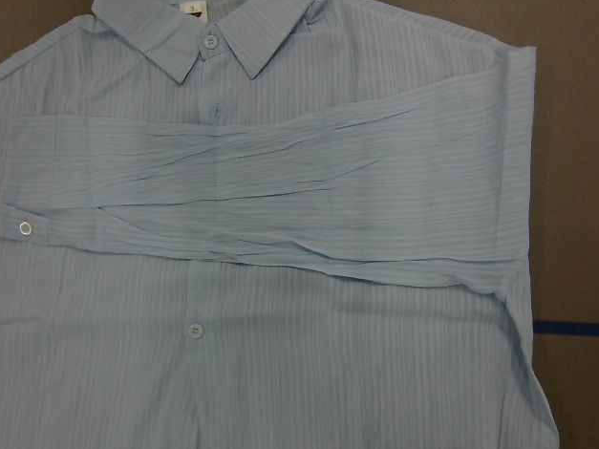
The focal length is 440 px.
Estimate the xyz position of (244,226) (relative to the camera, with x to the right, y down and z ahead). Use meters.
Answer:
(-0.046, 0.002, 0.370)

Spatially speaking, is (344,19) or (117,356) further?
(344,19)

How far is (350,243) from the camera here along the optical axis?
35.9cm

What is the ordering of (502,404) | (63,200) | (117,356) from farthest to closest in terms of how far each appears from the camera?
1. (63,200)
2. (117,356)
3. (502,404)

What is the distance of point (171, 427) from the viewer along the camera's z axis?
1.151 feet

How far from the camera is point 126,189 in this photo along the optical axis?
385 mm

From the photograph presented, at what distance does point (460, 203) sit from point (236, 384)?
230 millimetres

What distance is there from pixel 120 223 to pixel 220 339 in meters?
0.13

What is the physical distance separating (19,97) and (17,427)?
0.29m

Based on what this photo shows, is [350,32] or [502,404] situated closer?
[502,404]

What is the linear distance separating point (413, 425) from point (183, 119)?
1.031 feet

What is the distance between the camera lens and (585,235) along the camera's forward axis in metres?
0.34

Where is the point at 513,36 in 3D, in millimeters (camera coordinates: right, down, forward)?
(183, -160, 377)

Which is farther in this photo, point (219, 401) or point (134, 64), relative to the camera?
point (134, 64)

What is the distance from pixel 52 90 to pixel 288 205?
251 millimetres

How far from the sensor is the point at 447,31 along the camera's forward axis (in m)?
0.38

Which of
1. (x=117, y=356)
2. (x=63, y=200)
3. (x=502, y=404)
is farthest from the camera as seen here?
(x=63, y=200)

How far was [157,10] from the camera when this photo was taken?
40.9 centimetres

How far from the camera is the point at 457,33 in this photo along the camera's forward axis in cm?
38.0

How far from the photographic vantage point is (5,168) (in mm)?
402

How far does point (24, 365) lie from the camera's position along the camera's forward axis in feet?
1.22

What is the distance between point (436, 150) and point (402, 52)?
93 millimetres

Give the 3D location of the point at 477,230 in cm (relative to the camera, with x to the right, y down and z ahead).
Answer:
(13.9, 0.5, 34.7)
